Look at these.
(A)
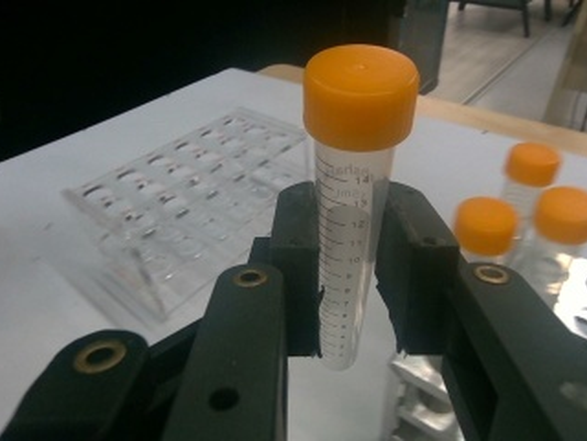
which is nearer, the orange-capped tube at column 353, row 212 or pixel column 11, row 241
The orange-capped tube at column 353, row 212.

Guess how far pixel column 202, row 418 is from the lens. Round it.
0.05 meters.

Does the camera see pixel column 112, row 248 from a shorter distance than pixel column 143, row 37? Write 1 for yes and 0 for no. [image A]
1

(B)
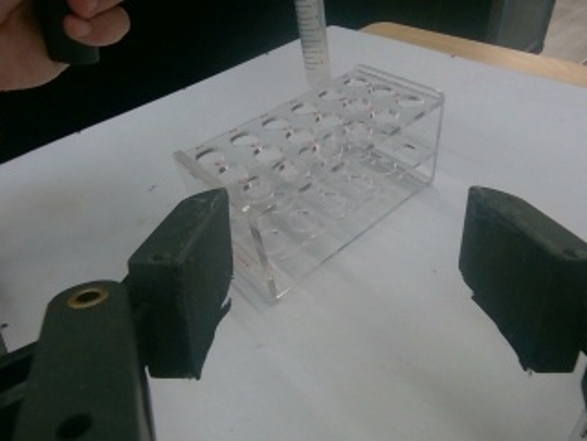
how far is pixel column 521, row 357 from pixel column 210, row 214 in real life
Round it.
0.07 meters.

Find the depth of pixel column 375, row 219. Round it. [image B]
0.27 meters.

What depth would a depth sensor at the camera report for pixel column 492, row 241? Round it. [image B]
0.09 meters.

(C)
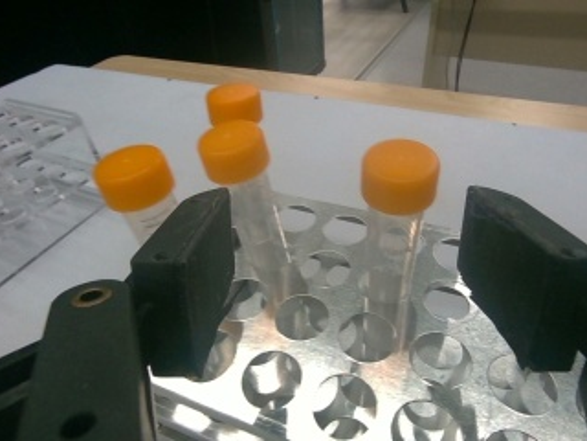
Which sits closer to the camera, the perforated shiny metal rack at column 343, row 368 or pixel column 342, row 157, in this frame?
The perforated shiny metal rack at column 343, row 368.

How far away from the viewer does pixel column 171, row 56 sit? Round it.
1.31 meters.

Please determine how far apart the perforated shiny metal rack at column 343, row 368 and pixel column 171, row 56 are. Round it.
1.38 meters.

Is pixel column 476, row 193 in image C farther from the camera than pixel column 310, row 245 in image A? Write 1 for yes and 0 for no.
1

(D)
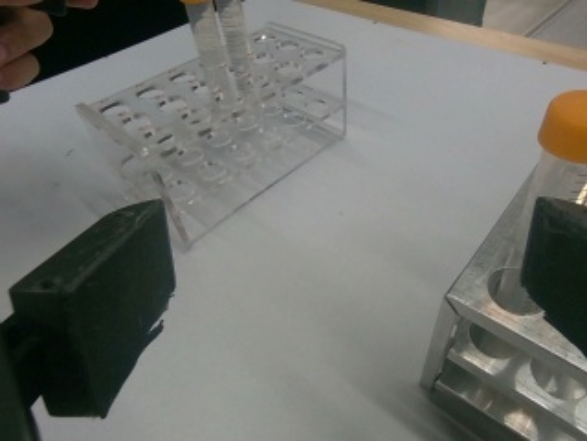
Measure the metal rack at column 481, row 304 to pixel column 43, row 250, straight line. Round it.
0.26 meters.

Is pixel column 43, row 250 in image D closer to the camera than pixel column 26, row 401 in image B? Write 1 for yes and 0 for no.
0

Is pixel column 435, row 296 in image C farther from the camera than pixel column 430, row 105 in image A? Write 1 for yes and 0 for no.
0

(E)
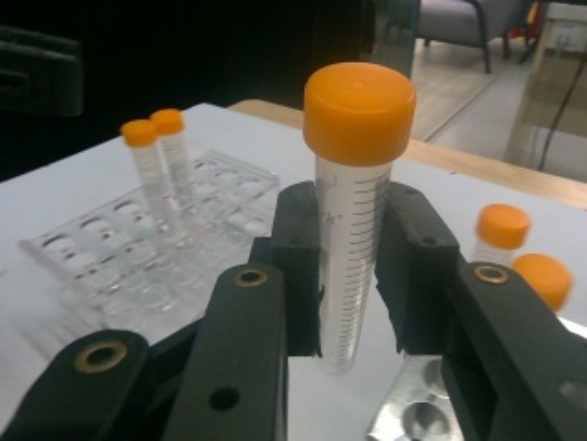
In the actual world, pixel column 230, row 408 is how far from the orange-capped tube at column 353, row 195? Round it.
0.04 meters.

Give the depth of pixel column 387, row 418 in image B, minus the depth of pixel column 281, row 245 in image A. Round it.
0.11 meters.

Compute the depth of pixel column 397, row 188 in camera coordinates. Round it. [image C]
0.10 meters.

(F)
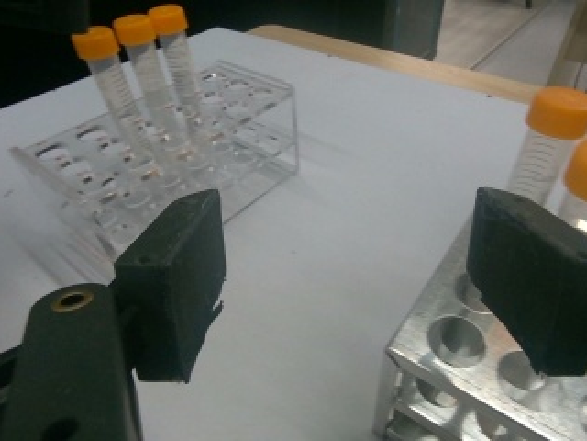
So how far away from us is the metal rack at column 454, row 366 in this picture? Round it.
0.12 meters.

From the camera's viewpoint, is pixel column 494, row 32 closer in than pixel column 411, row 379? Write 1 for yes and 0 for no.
0

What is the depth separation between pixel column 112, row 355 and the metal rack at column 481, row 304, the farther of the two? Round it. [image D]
0.05 meters.

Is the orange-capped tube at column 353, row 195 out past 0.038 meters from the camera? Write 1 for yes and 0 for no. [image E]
1

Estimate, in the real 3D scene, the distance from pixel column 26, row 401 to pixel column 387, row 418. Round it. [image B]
0.17 meters.

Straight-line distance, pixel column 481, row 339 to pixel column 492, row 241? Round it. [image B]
0.14 meters.

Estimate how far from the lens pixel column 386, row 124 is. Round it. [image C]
0.38 meters.

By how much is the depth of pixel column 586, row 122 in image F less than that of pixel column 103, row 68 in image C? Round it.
0.48 meters.

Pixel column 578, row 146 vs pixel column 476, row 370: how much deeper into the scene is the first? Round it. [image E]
1.89 meters.

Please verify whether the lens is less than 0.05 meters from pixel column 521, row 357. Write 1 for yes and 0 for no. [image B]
0

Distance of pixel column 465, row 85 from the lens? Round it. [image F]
0.46 meters.

